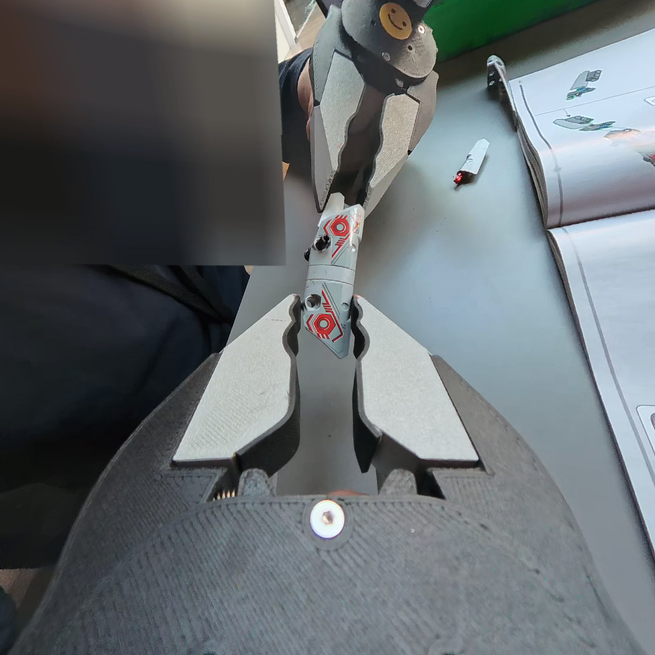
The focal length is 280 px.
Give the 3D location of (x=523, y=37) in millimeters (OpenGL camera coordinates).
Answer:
(203, 301, -291)

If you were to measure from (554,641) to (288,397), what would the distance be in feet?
0.204

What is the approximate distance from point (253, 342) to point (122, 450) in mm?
47

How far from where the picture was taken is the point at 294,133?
325 millimetres

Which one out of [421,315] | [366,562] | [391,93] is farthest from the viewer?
[391,93]

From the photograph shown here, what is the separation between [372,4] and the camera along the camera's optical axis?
7.49 inches

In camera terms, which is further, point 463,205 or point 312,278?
point 463,205

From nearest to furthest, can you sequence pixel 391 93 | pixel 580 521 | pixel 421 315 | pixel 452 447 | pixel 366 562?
pixel 366 562
pixel 452 447
pixel 580 521
pixel 421 315
pixel 391 93

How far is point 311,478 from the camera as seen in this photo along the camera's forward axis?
157 mm

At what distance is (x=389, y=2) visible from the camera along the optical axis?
0.194 metres

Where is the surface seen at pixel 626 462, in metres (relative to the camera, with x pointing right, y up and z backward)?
(0.115, -0.052, -0.110)

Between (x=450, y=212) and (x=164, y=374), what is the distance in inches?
11.19

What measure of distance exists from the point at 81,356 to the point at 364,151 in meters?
0.286

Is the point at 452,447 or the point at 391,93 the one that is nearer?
the point at 452,447

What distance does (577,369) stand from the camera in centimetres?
13.2

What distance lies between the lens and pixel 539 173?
0.177 metres

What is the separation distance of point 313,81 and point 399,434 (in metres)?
0.215

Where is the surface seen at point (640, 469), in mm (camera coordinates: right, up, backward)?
(118, -53, -107)

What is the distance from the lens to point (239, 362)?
0.091 meters

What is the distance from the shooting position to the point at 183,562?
0.045 metres

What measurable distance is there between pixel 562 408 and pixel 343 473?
10.8 cm

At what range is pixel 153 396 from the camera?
10.26 inches
